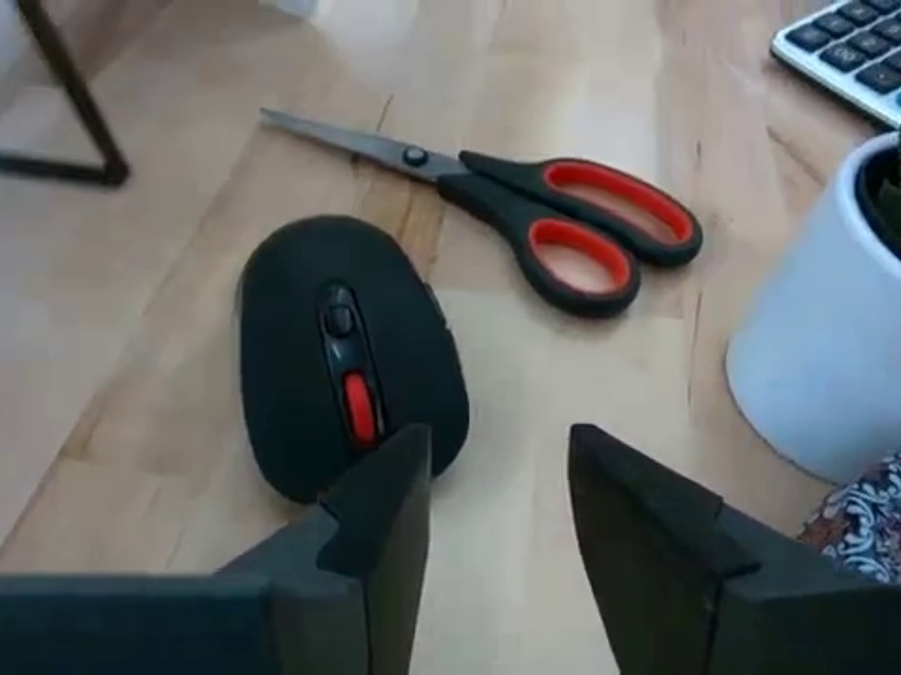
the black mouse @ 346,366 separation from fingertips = 0.064 m
